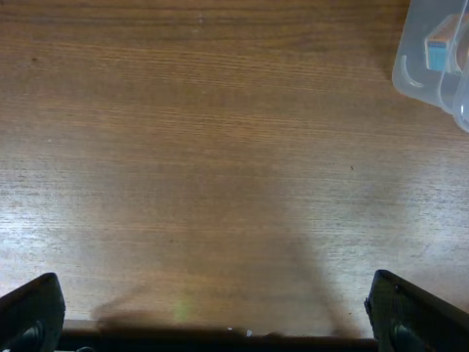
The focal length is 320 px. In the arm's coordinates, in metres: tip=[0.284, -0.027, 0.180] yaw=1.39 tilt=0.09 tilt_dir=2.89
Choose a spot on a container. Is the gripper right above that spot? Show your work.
Container: at (462, 66)
Where the gripper would land: (217, 136)
Error right in the image ≈ 0.129 m
Error up in the image ≈ 0.061 m
Image right, in the arm's axes = (cos(yaw), sin(yaw)) = (cos(1.39), sin(1.39)) = (0.180, 0.984)
Image up, in the arm's axes = (-sin(yaw), cos(yaw)) = (-0.984, 0.180)
Move = error right × image right + error up × image up = 0.129 × (0.180, 0.984) + 0.061 × (-0.984, 0.180) = (-0.037, 0.138) m
Goal = tip + move = (0.284, -0.027) + (-0.037, 0.138) = (0.247, 0.111) m
Length of the move = √((-0.037)² + 0.138²) = 0.143 m
Lined up (within 0.02 m)? 0.143 ≥ 0.02, so no
